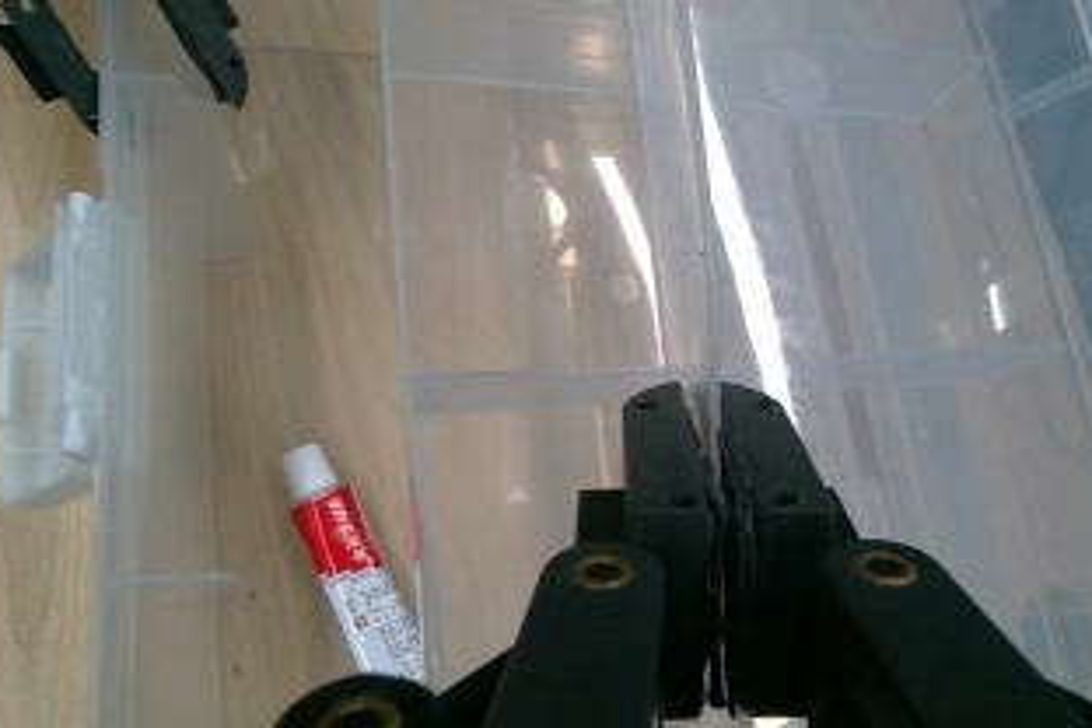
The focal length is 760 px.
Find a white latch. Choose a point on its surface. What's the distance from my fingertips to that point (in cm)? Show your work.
Where the fingertips would meet: at (691, 437), depth ≈ 11.2 cm
White latch: at (64, 271), depth ≈ 16.9 cm
Forward = object depth − fingertip depth = 16.9 − 11.2 = 5.7 cm
Right of the fingertips ≈ -13.6 cm
Down from the fingertips ≈ -3.4 cm
Distance = √(forward² + right² + down²) = √(5.7² + (-13.6)² + (-3.4)²) = 15.1 cm
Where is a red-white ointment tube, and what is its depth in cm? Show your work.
Position in the image: (372, 614)
Edge pixels: (323, 580), (377, 555)
Size in the image = √((377 − 323)² + (580 − 555)²) = 60 px
Physical size ≈ 1.8 cm
Distance from the camera = focal length × physical size ÷ size in the image = 760 × 1.8 ÷ 60 = 22.8 cm
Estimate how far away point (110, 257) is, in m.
0.17
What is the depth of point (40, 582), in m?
0.23
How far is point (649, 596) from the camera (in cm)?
6.8
